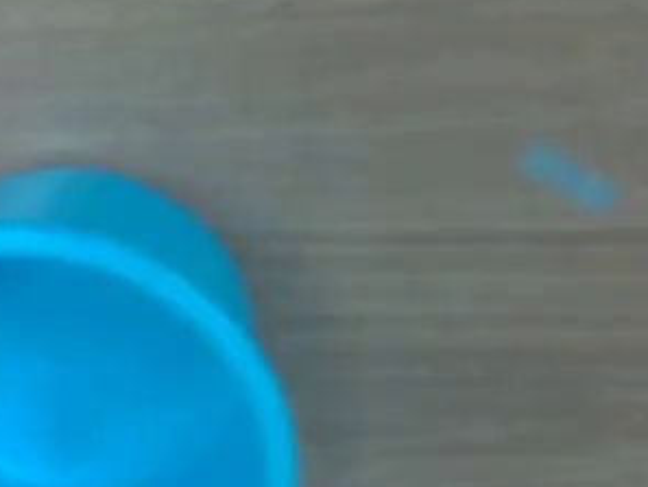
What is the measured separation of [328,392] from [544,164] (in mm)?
74

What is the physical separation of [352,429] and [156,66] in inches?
3.99

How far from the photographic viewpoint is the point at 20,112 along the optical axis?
0.30 m

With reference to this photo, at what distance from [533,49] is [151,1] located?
0.277ft

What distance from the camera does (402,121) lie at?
0.31 metres

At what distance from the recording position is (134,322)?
31.1 centimetres

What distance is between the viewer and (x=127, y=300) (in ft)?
1.01

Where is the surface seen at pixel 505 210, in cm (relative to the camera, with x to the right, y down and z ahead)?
(4.1, -0.7, 31.4)

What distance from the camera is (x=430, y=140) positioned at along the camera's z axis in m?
0.31

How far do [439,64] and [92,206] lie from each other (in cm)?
8.6

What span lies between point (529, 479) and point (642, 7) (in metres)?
0.12

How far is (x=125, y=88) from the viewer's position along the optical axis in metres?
0.30

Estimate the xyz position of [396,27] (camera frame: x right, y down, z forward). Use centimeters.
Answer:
(1.5, -4.7, 29.9)

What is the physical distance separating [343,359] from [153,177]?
0.06 metres

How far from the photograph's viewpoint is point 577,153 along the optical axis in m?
0.31

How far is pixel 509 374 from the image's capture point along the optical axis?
32.7 centimetres

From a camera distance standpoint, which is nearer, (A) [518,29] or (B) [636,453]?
(A) [518,29]

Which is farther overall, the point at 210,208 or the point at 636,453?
the point at 636,453

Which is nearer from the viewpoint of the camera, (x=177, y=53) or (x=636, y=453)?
(x=177, y=53)

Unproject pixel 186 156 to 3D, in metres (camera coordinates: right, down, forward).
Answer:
(-0.031, -0.020, 0.305)

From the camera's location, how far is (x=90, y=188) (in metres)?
0.28
